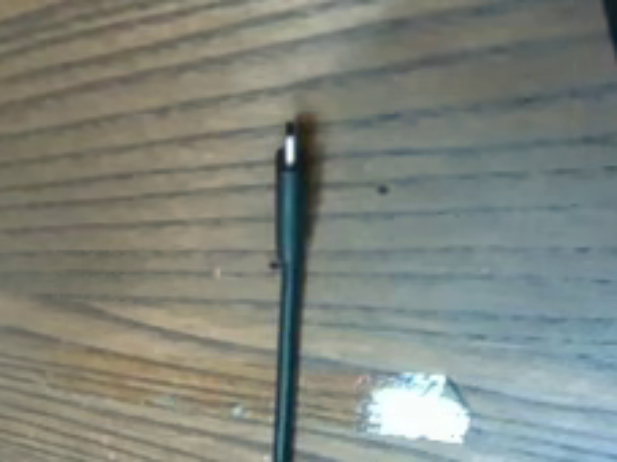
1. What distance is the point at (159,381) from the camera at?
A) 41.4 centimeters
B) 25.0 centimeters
B
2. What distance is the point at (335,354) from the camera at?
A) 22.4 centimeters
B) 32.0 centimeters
A
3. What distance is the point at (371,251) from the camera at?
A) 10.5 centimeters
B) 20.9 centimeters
B
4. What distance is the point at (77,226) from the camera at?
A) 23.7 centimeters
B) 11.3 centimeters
A
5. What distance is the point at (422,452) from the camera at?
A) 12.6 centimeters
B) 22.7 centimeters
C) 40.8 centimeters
B
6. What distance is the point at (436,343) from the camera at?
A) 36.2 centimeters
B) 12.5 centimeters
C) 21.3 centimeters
C
